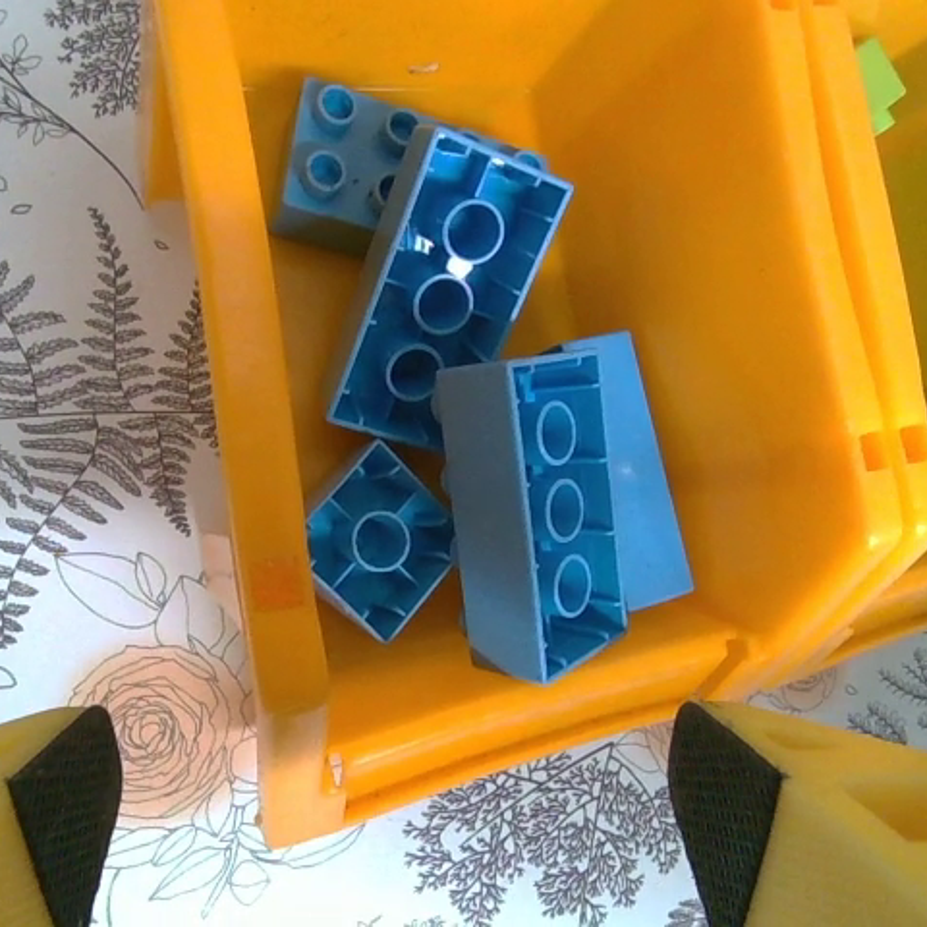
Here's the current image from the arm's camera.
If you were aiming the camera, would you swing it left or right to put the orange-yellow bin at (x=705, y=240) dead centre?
right

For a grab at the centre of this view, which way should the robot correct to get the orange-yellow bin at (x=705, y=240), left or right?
right

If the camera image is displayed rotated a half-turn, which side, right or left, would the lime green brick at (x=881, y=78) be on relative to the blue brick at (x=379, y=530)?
left

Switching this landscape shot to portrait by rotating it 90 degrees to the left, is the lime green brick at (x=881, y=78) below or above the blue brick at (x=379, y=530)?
above

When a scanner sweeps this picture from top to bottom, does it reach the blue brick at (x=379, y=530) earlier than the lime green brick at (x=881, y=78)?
no

